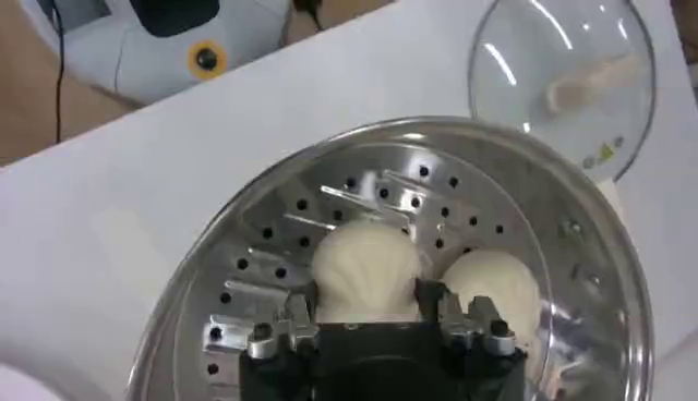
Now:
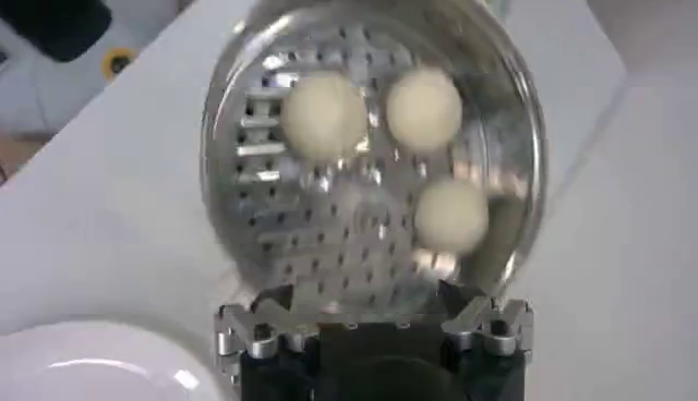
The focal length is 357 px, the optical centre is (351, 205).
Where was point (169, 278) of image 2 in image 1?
[119, 340]
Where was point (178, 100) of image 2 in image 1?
[217, 149]
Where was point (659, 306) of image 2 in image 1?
out of view
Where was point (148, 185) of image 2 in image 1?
[143, 230]
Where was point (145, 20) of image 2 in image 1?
[249, 25]
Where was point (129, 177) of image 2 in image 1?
[127, 213]
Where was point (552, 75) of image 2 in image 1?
[649, 265]
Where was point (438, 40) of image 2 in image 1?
[540, 225]
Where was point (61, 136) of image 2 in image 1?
[76, 144]
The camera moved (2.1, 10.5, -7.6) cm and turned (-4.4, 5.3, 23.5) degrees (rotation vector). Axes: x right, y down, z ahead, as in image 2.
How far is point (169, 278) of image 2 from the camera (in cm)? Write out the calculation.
Same point in image 1: (119, 340)
Lens distortion: small
With the camera's turn undone = (119, 340) rotated by (4.4, -5.3, -23.5) degrees = (151, 406)
Parallax in y = 406 - 278 = 128 px
Pixels from centre = 406 - 205 = 201 px
Depth = (focal length * move down - pixels from centre * move ahead) / parallax = (357 * 10.5 - 201 * (-7.6)) / 128 = (3748.5 - (-1527.6)) / 128 = 5276.1 / 128 = 41.2 cm
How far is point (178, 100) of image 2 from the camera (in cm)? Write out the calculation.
Same point in image 1: (217, 149)
Lens distortion: small
With the camera's turn undone = (217, 149) rotated by (4.4, -5.3, -23.5) degrees = (160, 187)
Parallax in y = 187 - 100 = 87 px
Pixels from centre = 187 - 205 = -18 px
Depth = (focal length * move down - pixels from centre * move ahead) / parallax = (357 * 10.5 - (-18) * (-7.6)) / 87 = (3748.5 - 136.8) / 87 = 3611.7 / 87 = 41.5 cm
